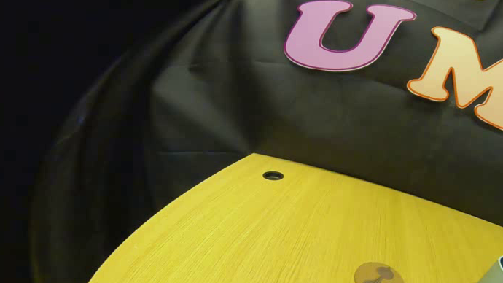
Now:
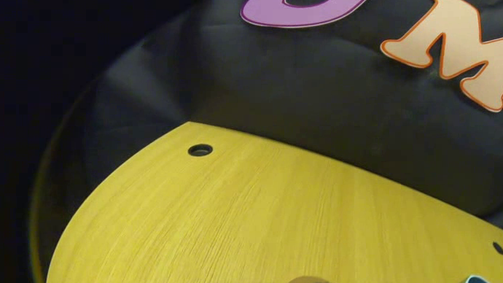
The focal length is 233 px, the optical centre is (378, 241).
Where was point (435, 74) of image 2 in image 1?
[453, 105]
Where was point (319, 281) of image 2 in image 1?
[383, 266]
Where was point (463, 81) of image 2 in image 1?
[477, 107]
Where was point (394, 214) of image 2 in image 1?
[437, 226]
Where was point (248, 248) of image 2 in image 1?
[327, 243]
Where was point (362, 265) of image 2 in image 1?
[416, 259]
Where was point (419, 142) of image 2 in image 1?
[451, 166]
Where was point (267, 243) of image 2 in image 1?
[341, 241]
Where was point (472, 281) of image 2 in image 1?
out of view
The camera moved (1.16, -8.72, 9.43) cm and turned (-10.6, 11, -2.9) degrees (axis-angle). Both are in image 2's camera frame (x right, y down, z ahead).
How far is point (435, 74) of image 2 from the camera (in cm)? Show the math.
In image 1: (453, 105)
Lens distortion: too large to triangulate
Depth: about 37.7 cm
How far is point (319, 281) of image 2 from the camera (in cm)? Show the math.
In image 1: (383, 266)
Lens distortion: too large to triangulate
Depth: about 30.7 cm
